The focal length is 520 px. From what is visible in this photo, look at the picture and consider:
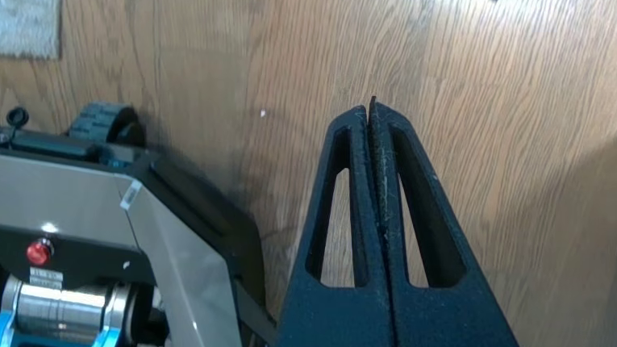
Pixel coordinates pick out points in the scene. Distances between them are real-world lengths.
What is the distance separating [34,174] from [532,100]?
656mm

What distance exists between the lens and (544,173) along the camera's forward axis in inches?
30.81

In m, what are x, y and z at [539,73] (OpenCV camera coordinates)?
(0.331, -0.143, 0.722)

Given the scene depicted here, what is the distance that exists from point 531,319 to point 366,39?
0.564 m

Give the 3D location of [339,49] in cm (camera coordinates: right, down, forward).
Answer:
(4.4, -17.8, 73.3)

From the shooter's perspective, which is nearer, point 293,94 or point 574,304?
point 293,94

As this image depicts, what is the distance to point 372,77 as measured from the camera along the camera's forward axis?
0.744 m

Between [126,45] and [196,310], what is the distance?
1.300 ft

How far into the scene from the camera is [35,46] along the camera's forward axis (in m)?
0.755

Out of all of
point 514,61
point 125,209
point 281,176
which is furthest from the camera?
point 281,176

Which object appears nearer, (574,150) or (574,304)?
(574,150)

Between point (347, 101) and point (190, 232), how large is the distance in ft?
0.987

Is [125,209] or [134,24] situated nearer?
[125,209]

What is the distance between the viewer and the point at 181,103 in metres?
0.787

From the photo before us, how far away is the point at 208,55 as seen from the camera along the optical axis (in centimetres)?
75.4

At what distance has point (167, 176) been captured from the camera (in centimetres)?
60.2

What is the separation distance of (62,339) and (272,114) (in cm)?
42.2

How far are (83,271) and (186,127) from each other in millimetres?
269

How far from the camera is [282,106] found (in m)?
0.775

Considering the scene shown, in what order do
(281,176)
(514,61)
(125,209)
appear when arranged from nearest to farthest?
1. (125,209)
2. (514,61)
3. (281,176)

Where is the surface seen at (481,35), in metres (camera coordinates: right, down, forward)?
(0.242, -0.194, 0.709)

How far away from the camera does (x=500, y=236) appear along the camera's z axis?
0.834 m

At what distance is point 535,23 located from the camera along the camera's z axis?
0.696 m
